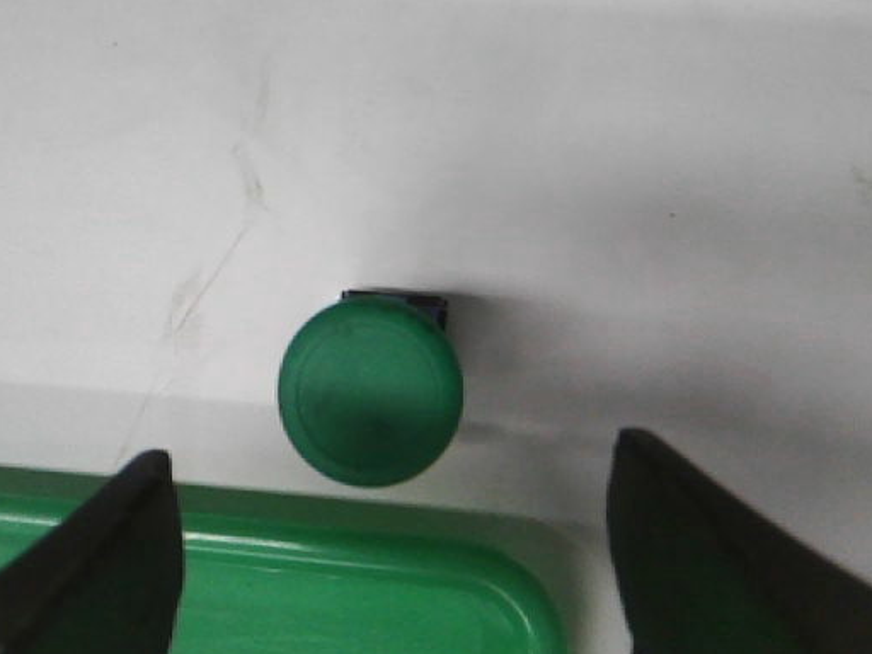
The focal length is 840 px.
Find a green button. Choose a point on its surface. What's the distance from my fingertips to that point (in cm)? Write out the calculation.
Where the fingertips would meet: at (406, 505), depth ≈ 11.7 cm
Green button: at (368, 389), depth ≈ 17.1 cm
Forward = object depth − fingertip depth = 17.1 − 11.7 = 5.4 cm
Right of the fingertips ≈ -0.6 cm
Down from the fingertips ≈ -0.9 cm
Straight-line distance = √(forward² + right² + down²) = √(5.4² + (-0.6)² + (-0.9)²) = 5.5 cm
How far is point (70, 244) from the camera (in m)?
0.254
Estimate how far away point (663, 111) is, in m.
0.242
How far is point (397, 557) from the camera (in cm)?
21.7
